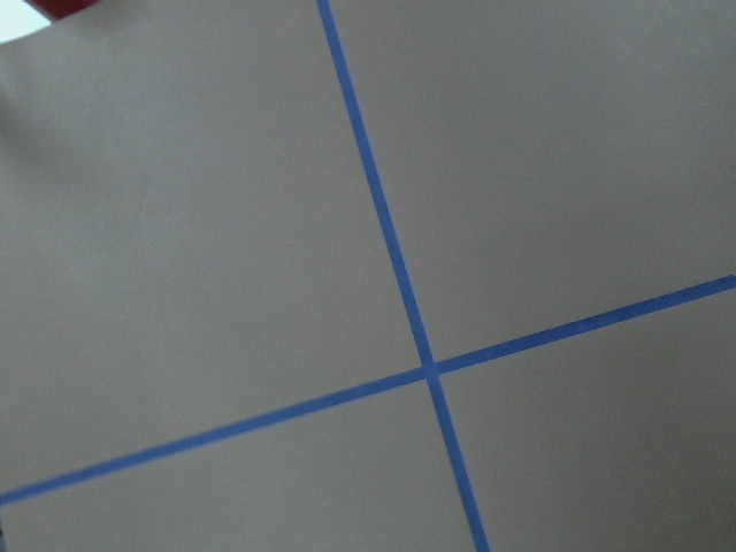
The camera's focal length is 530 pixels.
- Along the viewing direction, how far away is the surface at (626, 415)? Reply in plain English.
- 39.3 cm from the camera.
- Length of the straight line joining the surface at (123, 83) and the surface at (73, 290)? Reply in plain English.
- approx 18.9 cm
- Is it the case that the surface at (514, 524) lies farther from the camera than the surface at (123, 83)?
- no
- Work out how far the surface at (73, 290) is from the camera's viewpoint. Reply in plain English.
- 46.8 cm or so.
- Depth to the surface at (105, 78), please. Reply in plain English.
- Roughly 48.0 cm from the viewpoint.
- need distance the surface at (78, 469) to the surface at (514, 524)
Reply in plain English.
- About 36.0 cm, straight-line.
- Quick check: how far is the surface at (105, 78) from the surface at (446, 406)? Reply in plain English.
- My estimate is 41.3 cm.
